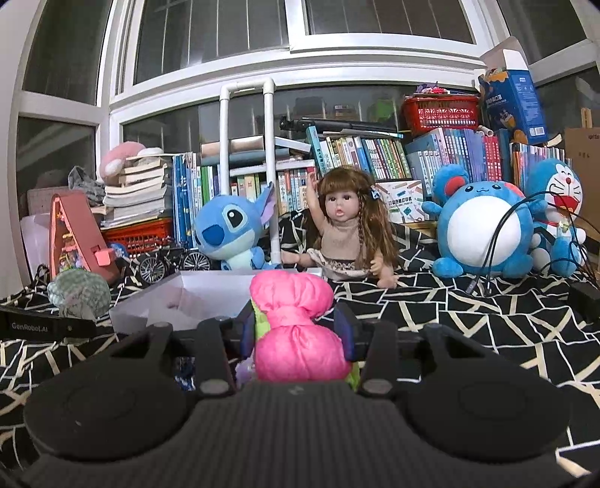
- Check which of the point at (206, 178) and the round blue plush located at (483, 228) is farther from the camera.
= point at (206, 178)
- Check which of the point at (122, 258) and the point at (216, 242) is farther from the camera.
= point at (122, 258)
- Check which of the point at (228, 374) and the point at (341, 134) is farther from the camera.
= point at (341, 134)
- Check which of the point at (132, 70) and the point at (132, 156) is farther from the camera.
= point at (132, 70)
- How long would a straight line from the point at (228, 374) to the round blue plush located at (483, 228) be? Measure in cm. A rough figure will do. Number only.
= 49
